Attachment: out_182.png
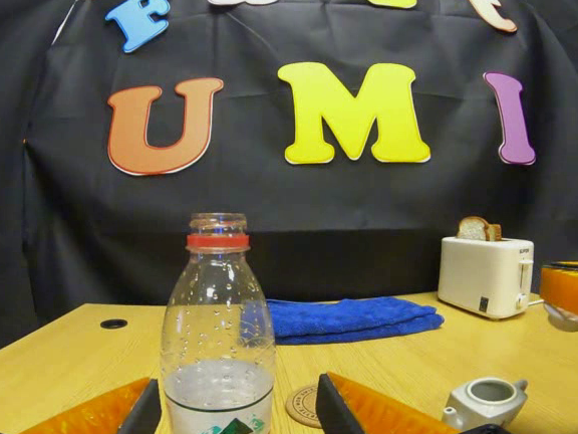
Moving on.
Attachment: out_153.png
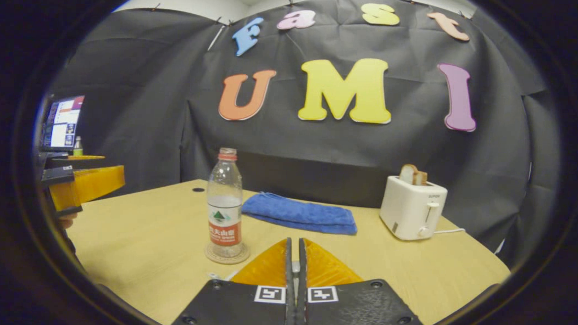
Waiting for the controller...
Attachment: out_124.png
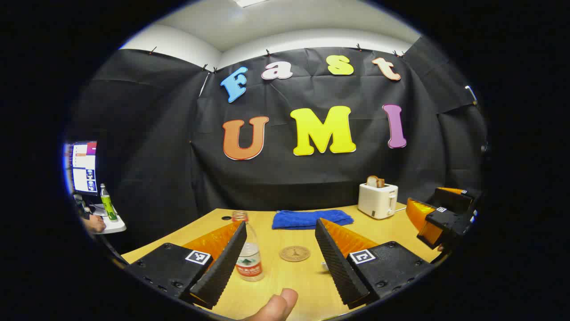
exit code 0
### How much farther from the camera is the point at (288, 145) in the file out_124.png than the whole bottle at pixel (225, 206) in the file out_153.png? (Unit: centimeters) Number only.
47.6

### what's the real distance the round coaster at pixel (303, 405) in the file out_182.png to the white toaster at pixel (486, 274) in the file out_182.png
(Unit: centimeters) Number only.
43.7

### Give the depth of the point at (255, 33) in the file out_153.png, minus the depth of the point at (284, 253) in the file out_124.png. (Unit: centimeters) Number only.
50.5

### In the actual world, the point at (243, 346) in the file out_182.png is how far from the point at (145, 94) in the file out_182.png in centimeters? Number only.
77.7

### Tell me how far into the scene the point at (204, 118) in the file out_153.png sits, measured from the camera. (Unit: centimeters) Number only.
86.5

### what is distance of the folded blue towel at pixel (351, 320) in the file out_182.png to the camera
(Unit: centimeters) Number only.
45.3

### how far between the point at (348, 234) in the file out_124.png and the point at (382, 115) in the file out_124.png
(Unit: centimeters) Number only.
86.6

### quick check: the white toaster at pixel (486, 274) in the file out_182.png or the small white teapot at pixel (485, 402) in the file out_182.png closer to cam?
small white teapot

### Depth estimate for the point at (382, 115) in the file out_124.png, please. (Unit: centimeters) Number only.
65.8

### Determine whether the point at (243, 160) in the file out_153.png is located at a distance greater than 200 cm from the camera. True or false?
False.

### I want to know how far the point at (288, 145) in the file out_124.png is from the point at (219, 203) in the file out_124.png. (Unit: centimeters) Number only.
58.9

